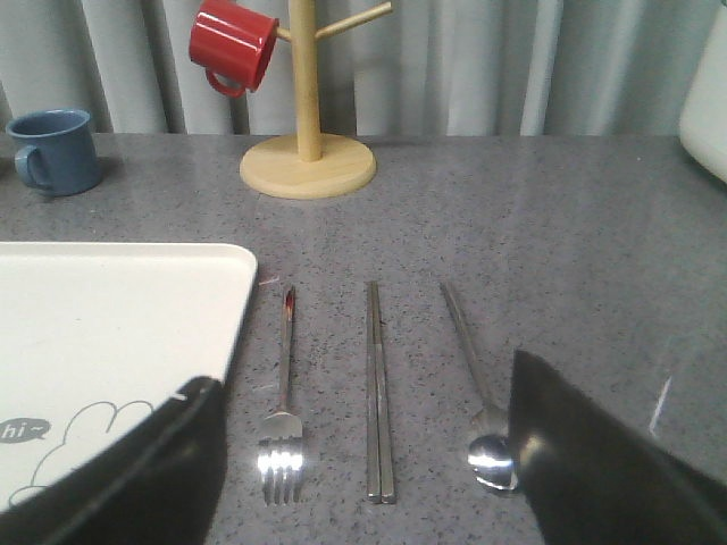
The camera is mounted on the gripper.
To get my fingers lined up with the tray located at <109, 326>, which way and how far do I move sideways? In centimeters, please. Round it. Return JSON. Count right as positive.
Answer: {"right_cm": -18}
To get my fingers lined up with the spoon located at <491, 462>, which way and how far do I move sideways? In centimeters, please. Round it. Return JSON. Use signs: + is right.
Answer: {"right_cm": 7}
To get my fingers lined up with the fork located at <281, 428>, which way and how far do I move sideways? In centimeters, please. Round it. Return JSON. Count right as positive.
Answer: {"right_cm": -5}
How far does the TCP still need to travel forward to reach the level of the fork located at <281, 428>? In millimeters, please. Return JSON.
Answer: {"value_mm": 172}
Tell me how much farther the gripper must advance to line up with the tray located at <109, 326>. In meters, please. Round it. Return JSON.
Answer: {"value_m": 0.26}
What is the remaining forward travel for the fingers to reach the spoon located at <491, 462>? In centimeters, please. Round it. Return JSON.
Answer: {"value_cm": 15}
